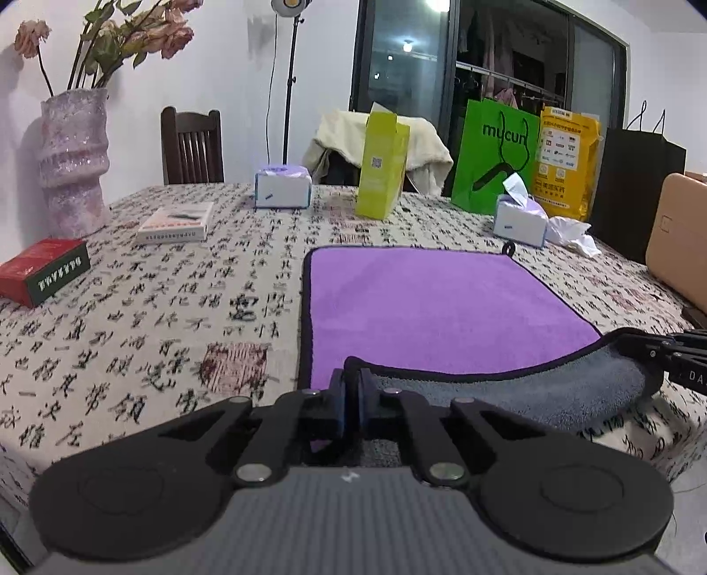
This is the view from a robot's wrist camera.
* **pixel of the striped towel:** No striped towel in view.
* **spatial distance point (x=427, y=459) to the purple towel at pixel (x=433, y=304):** 24 centimeters.
* **white box (x, y):** (x=175, y=220)
